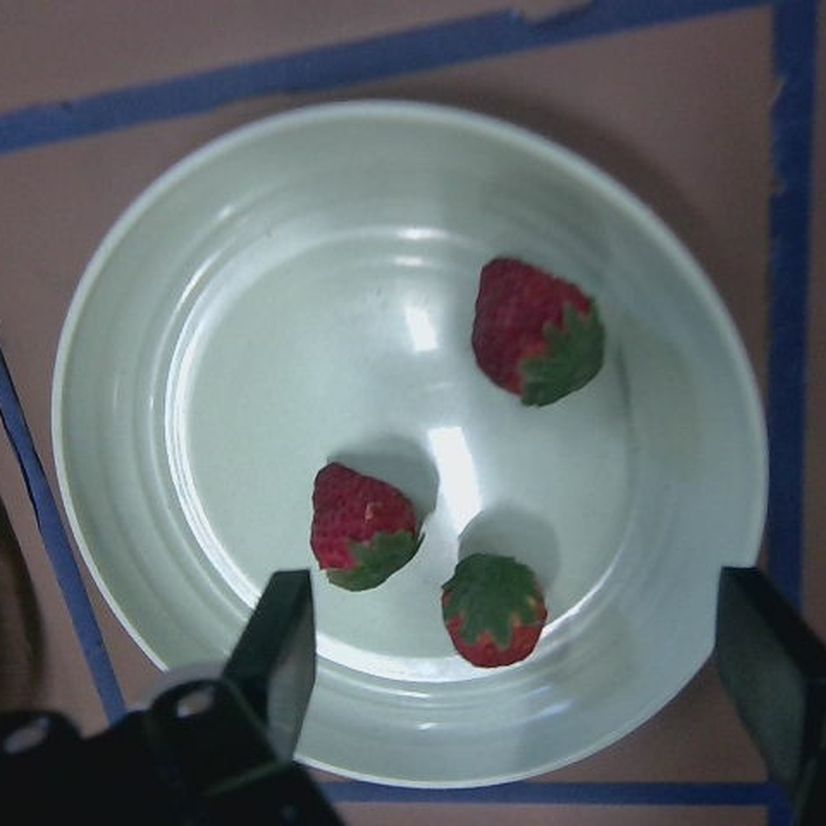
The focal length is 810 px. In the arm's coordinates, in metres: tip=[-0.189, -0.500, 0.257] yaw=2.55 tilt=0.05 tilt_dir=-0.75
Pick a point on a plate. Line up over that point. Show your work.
Plate: pixel (269, 317)
Spot straight below the gripper: (516, 476)
Error right in the image ≈ -0.076 m
Error up in the image ≈ 0.050 m
Image right, in the arm's axes = (cos(yaw), sin(yaw)) = (cos(2.55), sin(2.55)) = (-0.830, 0.558)
Image up, in the arm's axes = (-sin(yaw), cos(yaw)) = (-0.558, -0.830)
Move = error right × image right + error up × image up = -0.076 × (-0.830, 0.558) + 0.050 × (-0.558, -0.830) = (0.035, -0.084) m
Goal = tip + move = (-0.189, -0.500) + (0.035, -0.084) = (-0.154, -0.584) m
Length of the move = √(0.035² + (-0.084)²) = 0.091 m
Already lined up (within 0.02 m)? 0.091 ≥ 0.02, so no
